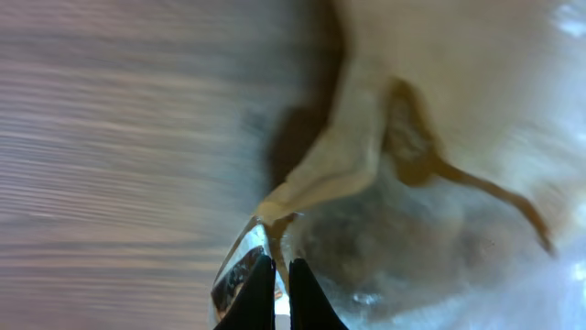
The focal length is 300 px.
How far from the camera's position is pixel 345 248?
13.4 cm

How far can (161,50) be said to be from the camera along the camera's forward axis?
9.7 centimetres

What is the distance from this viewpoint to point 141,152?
0.121 meters

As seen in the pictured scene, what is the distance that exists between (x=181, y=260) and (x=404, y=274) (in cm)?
11.3

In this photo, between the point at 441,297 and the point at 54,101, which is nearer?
the point at 54,101

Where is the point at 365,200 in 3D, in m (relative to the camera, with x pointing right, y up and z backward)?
(0.031, -0.015, -0.121)

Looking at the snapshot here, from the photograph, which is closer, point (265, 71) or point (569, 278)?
point (265, 71)

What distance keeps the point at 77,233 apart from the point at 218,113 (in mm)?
113

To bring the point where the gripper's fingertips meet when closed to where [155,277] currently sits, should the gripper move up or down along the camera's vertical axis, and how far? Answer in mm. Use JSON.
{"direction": "down", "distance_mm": 30}

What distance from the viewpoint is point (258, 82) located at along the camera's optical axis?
0.327 ft

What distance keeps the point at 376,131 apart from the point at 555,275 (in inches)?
4.44

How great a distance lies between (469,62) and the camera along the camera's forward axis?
9.0 centimetres

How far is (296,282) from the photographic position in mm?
75

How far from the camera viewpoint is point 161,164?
123 mm

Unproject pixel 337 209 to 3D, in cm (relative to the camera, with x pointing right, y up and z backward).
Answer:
(2.0, -1.9, -12.4)

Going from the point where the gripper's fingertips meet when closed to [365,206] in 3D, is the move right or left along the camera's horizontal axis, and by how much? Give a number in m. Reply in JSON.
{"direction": "right", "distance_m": 0.031}

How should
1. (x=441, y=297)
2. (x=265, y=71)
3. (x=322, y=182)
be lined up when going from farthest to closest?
(x=441, y=297) → (x=322, y=182) → (x=265, y=71)

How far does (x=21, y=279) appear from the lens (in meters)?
0.186

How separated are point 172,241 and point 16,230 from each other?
3.51 inches

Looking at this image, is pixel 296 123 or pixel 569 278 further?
pixel 569 278

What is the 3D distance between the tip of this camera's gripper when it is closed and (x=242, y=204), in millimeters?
45

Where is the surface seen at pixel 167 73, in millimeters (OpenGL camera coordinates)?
(-42, 31, -101)

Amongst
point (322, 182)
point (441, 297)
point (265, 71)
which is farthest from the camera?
point (441, 297)

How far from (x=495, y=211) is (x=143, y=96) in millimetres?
142

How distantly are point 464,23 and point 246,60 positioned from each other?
6.5 centimetres

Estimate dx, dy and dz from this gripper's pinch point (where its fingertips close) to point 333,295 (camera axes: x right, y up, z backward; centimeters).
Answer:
(2.1, -2.8, -4.5)

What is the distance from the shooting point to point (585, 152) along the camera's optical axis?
0.331 ft
